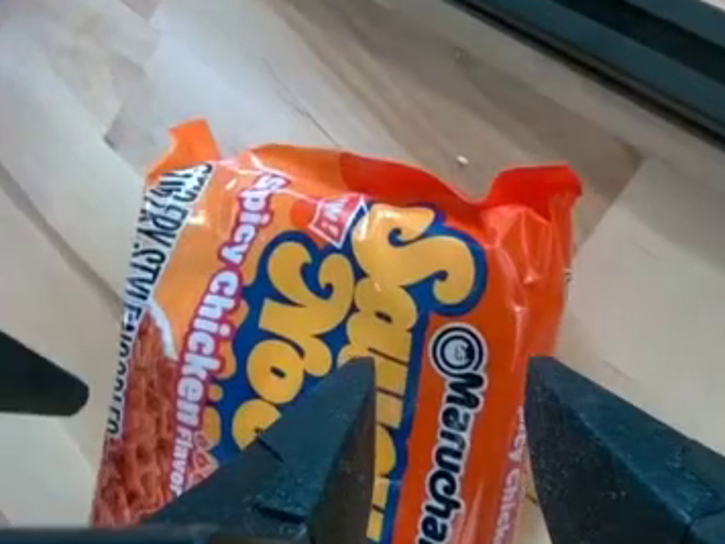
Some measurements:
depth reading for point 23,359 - 13.6 centimetres
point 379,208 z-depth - 14.6 centimetres
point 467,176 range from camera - 17.2 centimetres
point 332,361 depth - 14.4 centimetres
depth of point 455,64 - 17.7 centimetres
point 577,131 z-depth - 15.9 centimetres
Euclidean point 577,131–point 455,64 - 3.9 centimetres
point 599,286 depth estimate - 15.2 centimetres
